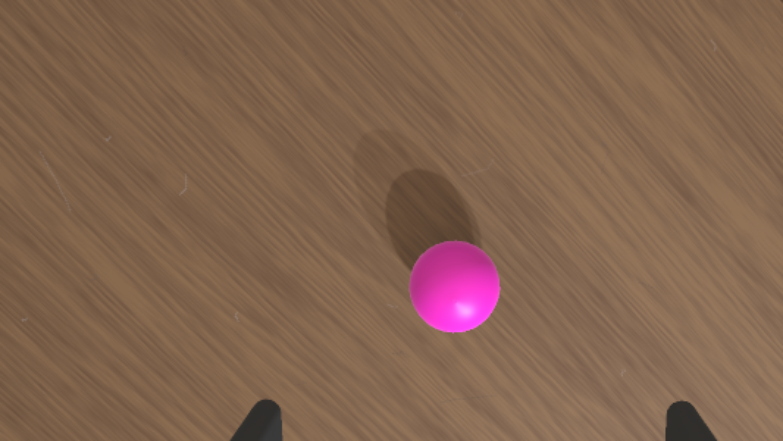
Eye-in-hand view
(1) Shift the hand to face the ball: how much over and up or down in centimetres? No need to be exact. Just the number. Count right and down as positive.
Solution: [-1, -1]
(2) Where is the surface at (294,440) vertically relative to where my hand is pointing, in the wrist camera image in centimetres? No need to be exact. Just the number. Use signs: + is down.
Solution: 8
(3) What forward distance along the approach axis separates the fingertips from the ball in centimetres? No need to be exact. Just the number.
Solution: 9
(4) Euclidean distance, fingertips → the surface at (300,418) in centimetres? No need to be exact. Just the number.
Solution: 17
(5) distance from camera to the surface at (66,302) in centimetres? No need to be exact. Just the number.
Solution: 29
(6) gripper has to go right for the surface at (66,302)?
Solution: no
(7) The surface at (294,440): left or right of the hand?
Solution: left
